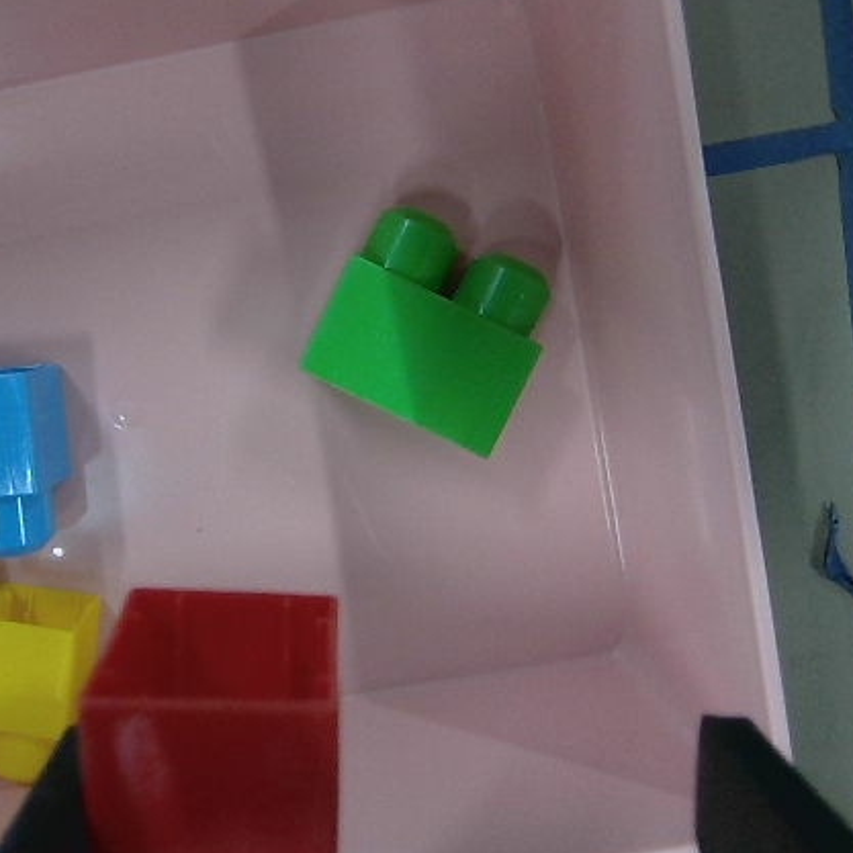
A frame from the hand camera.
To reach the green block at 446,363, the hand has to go right.
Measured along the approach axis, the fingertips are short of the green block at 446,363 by 5 inches.
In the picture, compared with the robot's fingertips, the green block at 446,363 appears higher.
